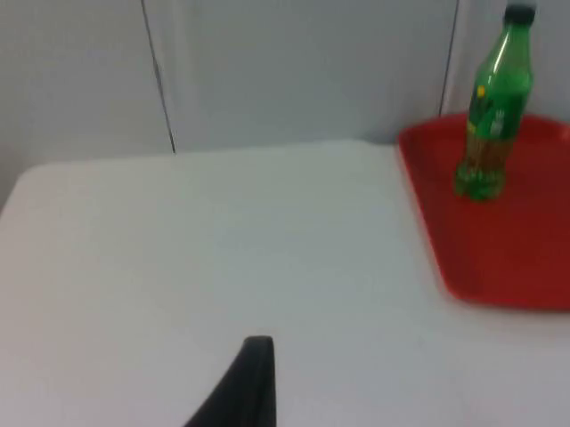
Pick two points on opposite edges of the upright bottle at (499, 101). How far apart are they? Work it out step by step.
Real size ≈ 5.6 cm
Opposite edges: (471, 95), (523, 107)
Size in pixels = √((523 − 471)² + (107 − 95)²) = 53 px
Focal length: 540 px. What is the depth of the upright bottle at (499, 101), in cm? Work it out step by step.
Depth = focal length × real size ÷ size in pixels = 540 × 5.6 ÷ 53 = 57.1 cm
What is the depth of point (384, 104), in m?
0.787
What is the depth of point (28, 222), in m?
0.679
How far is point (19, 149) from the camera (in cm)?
75.8
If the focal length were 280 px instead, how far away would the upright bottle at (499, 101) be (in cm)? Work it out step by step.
Depth = focal length × real size ÷ size in pixels = 280 × 5.6 ÷ 53 = 29.6 cm
